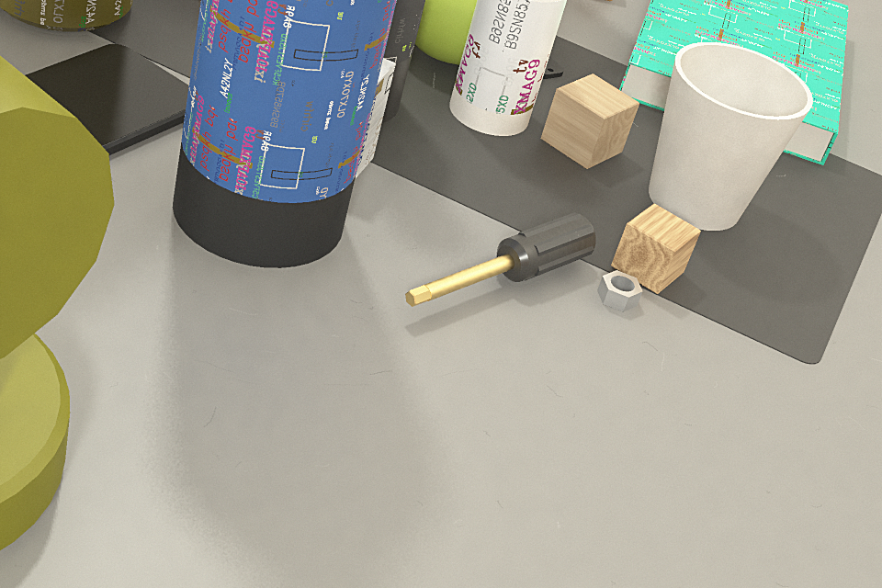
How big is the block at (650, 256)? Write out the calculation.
Actual size ≈ 3.9 cm
Edge pixels: (637, 279), (674, 215)
Apparent size = sqrt((674 - 637)^2 + (279 - 215)^2) = 74 px
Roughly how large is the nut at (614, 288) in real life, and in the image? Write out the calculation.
Actual size ≈ 2.2 cm
Edge pixels: (599, 283), (639, 298)
Apparent size = sqrt((639 - 599)^2 + (298 - 283)^2) = 43 px
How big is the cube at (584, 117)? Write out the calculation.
Actual size ≈ 5.2 cm
Edge pixels: (553, 98), (624, 143)
Apparent size = sqrt((624 - 553)^2 + (143 - 98)^2) = 84 px
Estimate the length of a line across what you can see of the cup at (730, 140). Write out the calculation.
Actual size ≈ 6.8 cm
Edge pixels: (666, 103), (773, 165)
Apparent size = sqrt((773 - 666)^2 + (165 - 103)^2) = 124 px
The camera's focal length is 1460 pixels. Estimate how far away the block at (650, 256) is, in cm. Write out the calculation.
Depth = focal length * actual size / apparent size = 1460 * 3.9 / 74 = 76.9 cm
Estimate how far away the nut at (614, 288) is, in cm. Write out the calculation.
Depth = focal length * actual size / apparent size = 1460 * 2.2 / 43 = 74.7 cm
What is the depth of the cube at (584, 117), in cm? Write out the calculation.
Depth = focal length * actual size / apparent size = 1460 * 5.2 / 84 = 90.4 cm
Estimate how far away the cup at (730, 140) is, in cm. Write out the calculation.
Depth = focal length * actual size / apparent size = 1460 * 6.8 / 124 = 80.1 cm
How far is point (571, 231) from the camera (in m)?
0.761
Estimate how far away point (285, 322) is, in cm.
68.9
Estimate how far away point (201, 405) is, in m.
0.634
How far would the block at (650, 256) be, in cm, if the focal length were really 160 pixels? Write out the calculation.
Depth = focal length * actual size / apparent size = 160 * 3.9 / 74 = 8.4 cm
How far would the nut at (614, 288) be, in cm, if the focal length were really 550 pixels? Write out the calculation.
Depth = focal length * actual size / apparent size = 550 * 2.2 / 43 = 28.1 cm
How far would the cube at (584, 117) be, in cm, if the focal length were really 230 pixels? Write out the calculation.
Depth = focal length * actual size / apparent size = 230 * 5.2 / 84 = 14.2 cm
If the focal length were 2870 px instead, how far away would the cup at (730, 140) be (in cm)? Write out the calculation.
Depth = focal length * actual size / apparent size = 2870 * 6.8 / 124 = 157.4 cm
